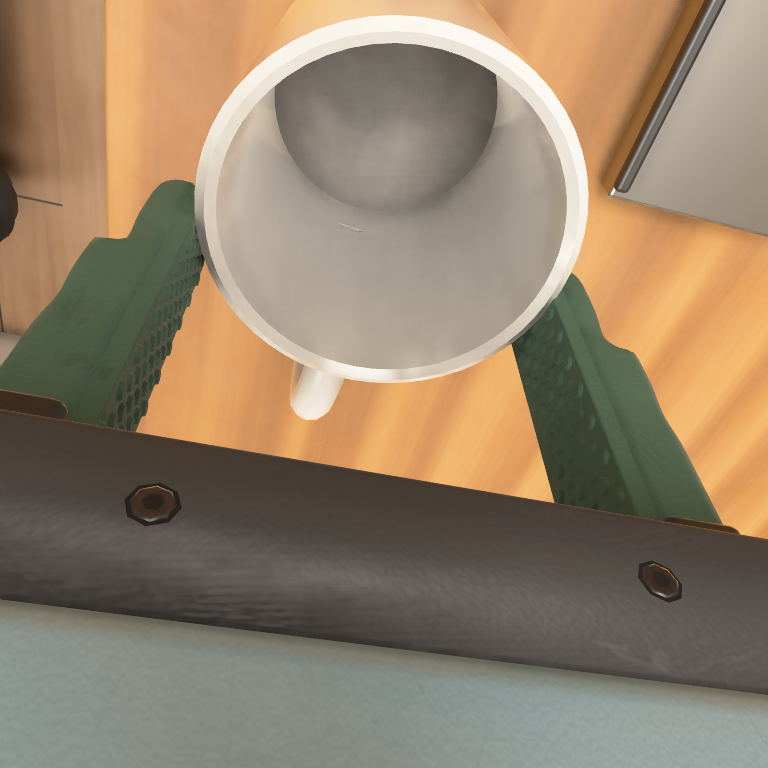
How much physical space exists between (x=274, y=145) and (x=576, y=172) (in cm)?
9.7

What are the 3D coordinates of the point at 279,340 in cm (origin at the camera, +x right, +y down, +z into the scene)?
(-2.3, -1.0, 14.4)

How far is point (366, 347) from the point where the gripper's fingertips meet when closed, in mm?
19

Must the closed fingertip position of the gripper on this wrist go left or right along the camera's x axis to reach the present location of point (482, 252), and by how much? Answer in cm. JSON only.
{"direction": "right", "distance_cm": 2.8}

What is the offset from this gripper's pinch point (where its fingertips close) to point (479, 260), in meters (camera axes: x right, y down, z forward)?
(0.027, -0.005, 0.018)

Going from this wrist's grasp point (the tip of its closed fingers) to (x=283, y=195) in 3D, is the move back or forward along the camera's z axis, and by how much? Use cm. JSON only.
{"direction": "forward", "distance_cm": 3.1}

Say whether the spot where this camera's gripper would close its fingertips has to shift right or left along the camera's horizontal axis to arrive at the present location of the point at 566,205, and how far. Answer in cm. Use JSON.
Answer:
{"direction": "right", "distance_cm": 3.8}

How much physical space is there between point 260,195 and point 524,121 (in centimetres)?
6.6

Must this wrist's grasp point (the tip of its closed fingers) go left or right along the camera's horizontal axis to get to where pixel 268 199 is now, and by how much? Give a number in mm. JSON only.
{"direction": "left", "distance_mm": 27}

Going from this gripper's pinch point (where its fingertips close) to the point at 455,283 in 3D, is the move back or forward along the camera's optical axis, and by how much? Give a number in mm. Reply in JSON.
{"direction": "forward", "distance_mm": 19}

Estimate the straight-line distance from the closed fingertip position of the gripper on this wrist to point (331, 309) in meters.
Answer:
0.019

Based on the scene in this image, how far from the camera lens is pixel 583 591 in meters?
0.064

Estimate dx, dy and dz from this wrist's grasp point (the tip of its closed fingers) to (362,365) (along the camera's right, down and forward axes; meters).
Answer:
(-0.002, 0.023, 0.000)

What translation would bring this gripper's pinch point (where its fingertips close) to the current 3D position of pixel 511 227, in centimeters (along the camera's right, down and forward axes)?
(3.4, -1.1, 1.1)

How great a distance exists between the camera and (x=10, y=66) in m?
0.932

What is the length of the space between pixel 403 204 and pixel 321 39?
4.10 inches

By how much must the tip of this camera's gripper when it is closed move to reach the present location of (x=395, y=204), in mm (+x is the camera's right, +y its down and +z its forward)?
(7, -30, 59)

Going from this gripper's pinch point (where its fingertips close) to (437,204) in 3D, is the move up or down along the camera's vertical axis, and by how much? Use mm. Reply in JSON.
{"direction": "up", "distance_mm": 29}

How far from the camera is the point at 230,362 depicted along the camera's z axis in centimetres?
34.3

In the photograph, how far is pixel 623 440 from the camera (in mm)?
107
